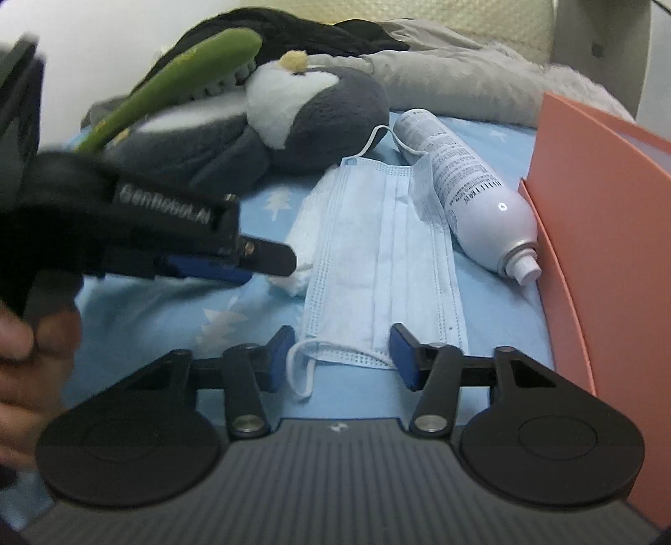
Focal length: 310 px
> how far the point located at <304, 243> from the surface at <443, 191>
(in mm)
112 mm
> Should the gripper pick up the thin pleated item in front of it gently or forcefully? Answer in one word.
Gently
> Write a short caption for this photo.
Gripper facing items on a bed
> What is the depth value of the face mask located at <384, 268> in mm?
198 mm
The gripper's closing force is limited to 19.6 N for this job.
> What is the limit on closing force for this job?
19.6 N
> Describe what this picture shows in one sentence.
A black gripper points at a light blue face mask on a blue patterned sheet, with a white spray can, a grey and white plush toy and an orange-pink box nearby.
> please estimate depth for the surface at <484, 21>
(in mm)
1173 mm
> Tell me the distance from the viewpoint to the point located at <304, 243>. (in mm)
216 mm
